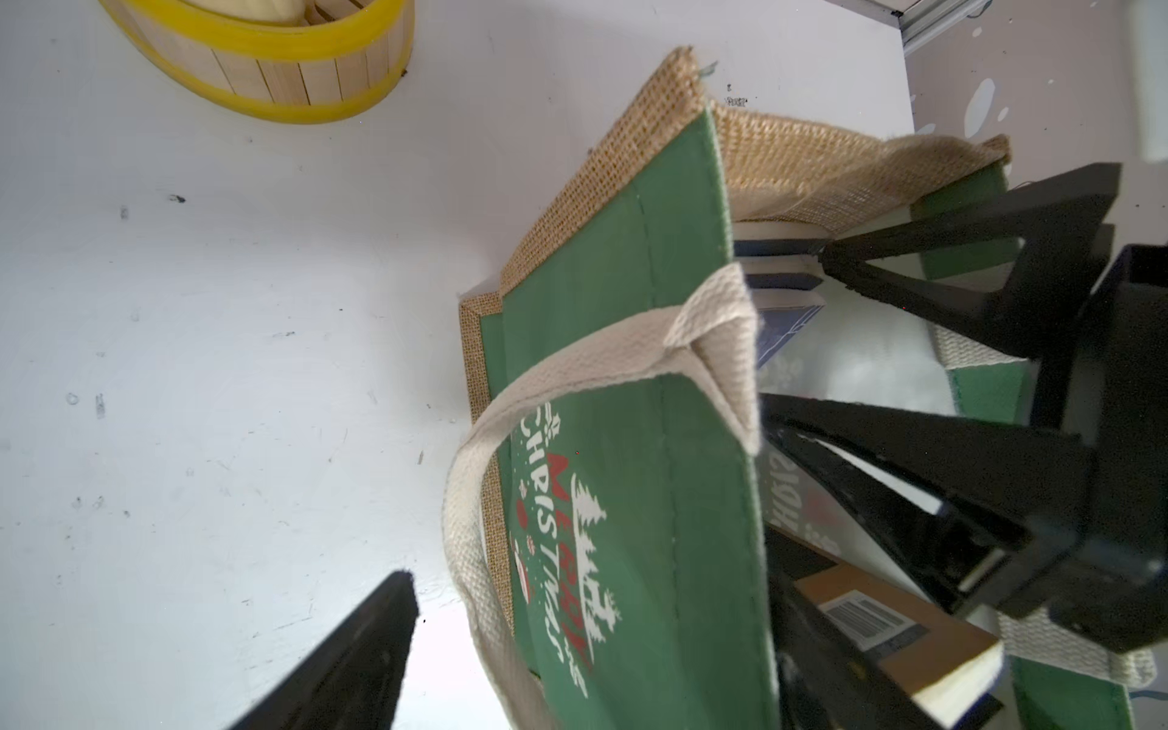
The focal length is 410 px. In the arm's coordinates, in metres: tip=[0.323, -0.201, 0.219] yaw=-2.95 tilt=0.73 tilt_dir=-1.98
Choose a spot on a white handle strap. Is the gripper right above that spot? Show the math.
White handle strap: at (695, 340)
Going straight down, the gripper lands at: (445, 471)
Offset right in the image ≈ 0.014 m
Offset up in the image ≈ 0.052 m
Image right, in the arm's axes = (cos(yaw), sin(yaw)) = (cos(-2.95), sin(-2.95)) = (-0.982, -0.190)
Image up, in the arm's axes = (-sin(yaw), cos(yaw)) = (0.190, -0.982)
Move = offset right × image right + offset up × image up = 0.014 × (-0.982, -0.190) + 0.052 × (0.190, -0.982) = (-0.004, -0.054) m
Goal = tip + move = (0.323, -0.201) + (-0.004, -0.054) = (0.319, -0.255) m
Length of the move = √((-0.004)² + (-0.054)²) = 0.054 m
Lined up (within 0.02 m)? 0.054 ≥ 0.02, so no
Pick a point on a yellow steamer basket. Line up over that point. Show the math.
Yellow steamer basket: at (306, 74)
Going straight down, the gripper lands at: (445, 471)
Offset right in the image ≈ -0.087 m
Offset up in the image ≈ 0.209 m
Image right, in the arm's axes = (cos(yaw), sin(yaw)) = (cos(-2.95), sin(-2.95)) = (-0.982, -0.190)
Image up, in the arm's axes = (-sin(yaw), cos(yaw)) = (0.190, -0.982)
Move = offset right × image right + offset up × image up = -0.087 × (-0.982, -0.190) + 0.209 × (0.190, -0.982) = (0.125, -0.189) m
Goal = tip + move = (0.323, -0.201) + (0.125, -0.189) = (0.448, -0.390) m
Length of the move = √(0.125² + (-0.189)²) = 0.227 m
Lined up to begin with (within 0.02 m)? 0.227 ≥ 0.02, so no
